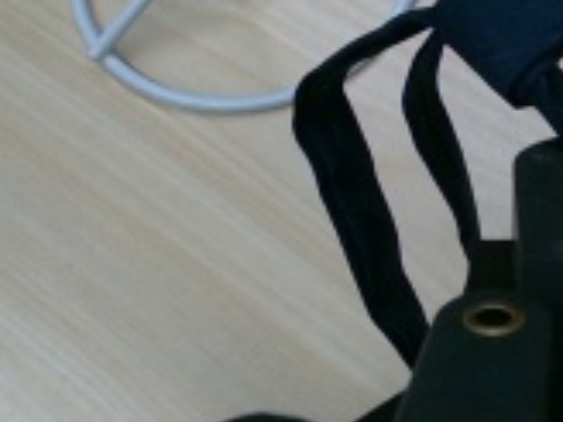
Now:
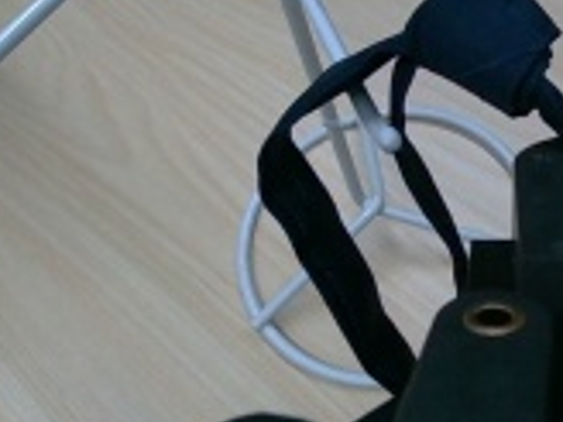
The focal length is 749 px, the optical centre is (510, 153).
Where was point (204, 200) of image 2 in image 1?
out of view
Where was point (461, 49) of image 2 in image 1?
moved
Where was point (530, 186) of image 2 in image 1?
on the gripper
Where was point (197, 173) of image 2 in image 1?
out of view
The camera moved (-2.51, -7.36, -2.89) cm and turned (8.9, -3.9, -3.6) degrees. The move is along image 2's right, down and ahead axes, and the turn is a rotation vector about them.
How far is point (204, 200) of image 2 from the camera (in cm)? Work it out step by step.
In image 1: out of view, so can't triangulate
Depth by eye ~ 35.1 cm
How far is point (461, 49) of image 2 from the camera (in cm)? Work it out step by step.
In image 1: it moved, so can't triangulate
Depth by eye ~ 10.5 cm
